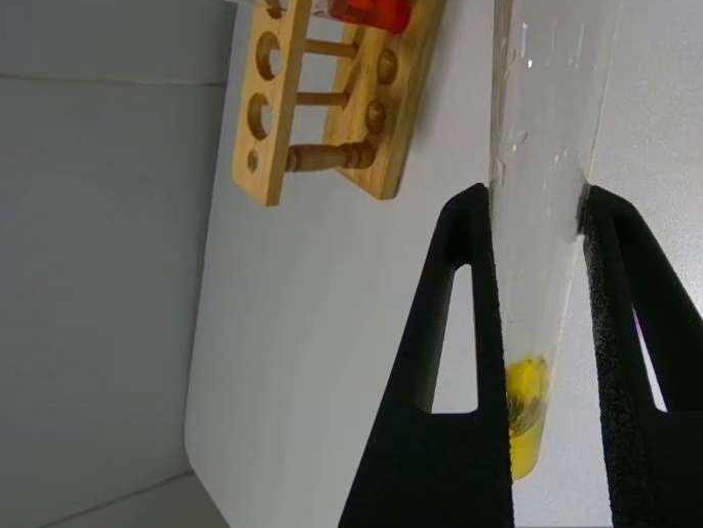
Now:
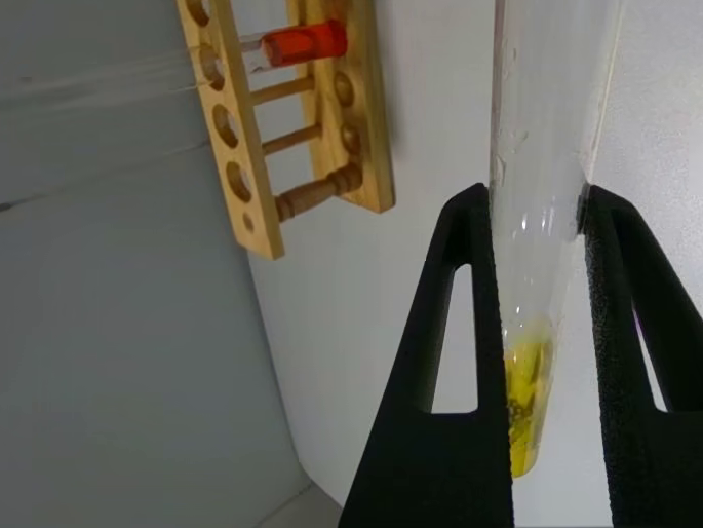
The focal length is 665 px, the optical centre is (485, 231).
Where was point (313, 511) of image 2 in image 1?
[184, 498]
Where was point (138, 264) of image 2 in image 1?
[99, 182]
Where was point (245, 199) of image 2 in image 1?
[259, 137]
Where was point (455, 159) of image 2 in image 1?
[476, 166]
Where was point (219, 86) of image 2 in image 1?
[276, 14]
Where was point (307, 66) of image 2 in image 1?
[357, 32]
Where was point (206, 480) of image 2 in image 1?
[83, 432]
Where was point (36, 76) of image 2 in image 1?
out of view
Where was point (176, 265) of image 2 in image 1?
[136, 196]
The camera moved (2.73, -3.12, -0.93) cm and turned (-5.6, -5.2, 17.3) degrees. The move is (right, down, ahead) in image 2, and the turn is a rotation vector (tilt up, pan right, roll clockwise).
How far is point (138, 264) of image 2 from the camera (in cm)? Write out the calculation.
Match in image 1: (99, 182)
Lens distortion: small
Without the rotation = (99, 182) rotated by (5.6, 5.2, -17.3) degrees = (167, 225)
Disparity in y = 225 - 264 = -39 px
Pixels from centre = 225 - 231 = -6 px
Depth = (focal length * move down - pixels from centre * move ahead) / disparity = (665 * (-3.12) - (-6) * (-0.93)) / (-39) = (-2074.8 - 5.58) / (-39) = -2080.38 / (-39) = 53.3 cm
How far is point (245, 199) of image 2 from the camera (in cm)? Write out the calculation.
Match in image 1: (259, 137)
Lens distortion: small
Without the rotation = (259, 137) rotated by (5.6, 5.2, -17.3) degrees = (294, 136)
Disparity in y = 136 - 199 = -63 px
Pixels from centre = 136 - 231 = -95 px
Depth = (focal length * move down - pixels from centre * move ahead) / disparity = (665 * (-3.12) - (-95) * (-0.93)) / (-63) = (-2074.8 - 88.35) / (-63) = -2163.15 / (-63) = 34.3 cm
